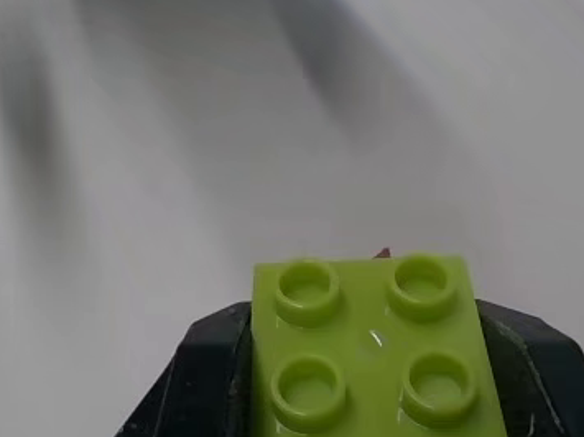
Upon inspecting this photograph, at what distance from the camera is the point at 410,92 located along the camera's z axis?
0.181 m

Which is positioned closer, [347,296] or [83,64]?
[347,296]

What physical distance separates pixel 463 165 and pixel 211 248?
0.216ft

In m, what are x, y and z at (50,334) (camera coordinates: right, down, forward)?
(-0.051, 0.024, 0.135)

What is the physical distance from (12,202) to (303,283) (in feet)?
0.326

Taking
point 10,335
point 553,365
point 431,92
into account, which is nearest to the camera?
point 553,365

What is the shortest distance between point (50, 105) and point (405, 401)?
14.3 centimetres

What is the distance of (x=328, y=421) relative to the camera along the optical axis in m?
0.073

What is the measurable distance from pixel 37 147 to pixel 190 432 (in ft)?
0.417

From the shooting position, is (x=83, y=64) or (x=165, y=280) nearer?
(x=165, y=280)

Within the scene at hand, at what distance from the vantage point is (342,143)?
169 mm

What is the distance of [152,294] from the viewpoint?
0.141m

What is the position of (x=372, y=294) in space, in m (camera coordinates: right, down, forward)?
(0.011, 0.010, 0.087)

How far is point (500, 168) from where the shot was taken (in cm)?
16.1

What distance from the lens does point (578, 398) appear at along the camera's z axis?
67 millimetres

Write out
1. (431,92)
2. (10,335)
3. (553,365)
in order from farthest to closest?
(431,92) → (10,335) → (553,365)

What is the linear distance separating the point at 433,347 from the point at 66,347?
8.5cm

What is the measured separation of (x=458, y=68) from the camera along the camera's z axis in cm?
18.7

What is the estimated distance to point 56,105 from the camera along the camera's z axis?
0.181 meters

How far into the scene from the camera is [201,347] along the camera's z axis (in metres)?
0.077

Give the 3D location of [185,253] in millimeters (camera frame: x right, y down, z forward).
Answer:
(-24, 8, 148)

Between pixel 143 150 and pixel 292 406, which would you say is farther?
pixel 143 150

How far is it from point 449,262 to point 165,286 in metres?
0.073
